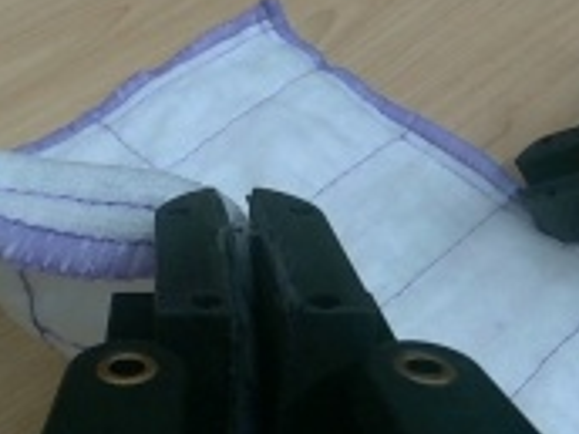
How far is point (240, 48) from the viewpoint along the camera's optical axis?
12.38 inches

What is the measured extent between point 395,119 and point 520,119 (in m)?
0.050

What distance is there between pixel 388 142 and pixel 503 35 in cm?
9.3

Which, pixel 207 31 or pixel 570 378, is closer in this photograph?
pixel 570 378

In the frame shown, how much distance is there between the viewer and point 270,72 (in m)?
0.308

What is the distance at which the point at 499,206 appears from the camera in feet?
0.899

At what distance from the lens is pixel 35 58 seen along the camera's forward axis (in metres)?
0.297

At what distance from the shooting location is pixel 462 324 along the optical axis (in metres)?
0.241

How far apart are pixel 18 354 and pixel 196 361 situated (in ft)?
0.513

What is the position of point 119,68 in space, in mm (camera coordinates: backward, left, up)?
(-300, 72, 62)

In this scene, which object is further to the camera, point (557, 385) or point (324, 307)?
point (557, 385)

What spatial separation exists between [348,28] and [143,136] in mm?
114

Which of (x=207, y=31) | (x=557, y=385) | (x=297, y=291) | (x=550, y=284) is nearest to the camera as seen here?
(x=297, y=291)

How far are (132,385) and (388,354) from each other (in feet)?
0.086

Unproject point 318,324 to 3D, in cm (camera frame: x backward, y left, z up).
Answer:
(-7.8, -0.3, -1.1)

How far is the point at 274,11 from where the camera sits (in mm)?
324

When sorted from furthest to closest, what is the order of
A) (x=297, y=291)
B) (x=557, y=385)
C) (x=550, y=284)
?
(x=550, y=284) → (x=557, y=385) → (x=297, y=291)

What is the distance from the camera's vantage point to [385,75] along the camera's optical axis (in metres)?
0.316

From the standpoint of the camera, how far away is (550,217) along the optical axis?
0.849 feet

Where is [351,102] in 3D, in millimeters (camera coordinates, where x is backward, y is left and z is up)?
(-301, -23, 46)

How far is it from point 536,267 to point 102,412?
0.718 feet

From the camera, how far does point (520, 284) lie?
254mm

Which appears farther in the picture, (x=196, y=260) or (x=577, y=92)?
(x=577, y=92)
